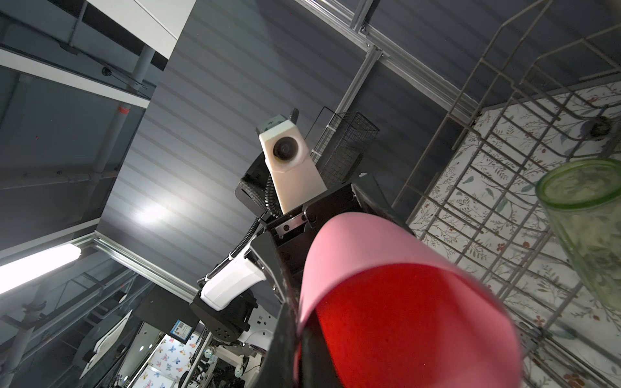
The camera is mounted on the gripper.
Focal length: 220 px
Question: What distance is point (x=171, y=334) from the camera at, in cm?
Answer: 85.2

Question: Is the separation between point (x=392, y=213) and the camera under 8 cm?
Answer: No

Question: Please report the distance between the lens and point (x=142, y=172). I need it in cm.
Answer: 75.7

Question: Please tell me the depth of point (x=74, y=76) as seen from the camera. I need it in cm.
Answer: 151.0

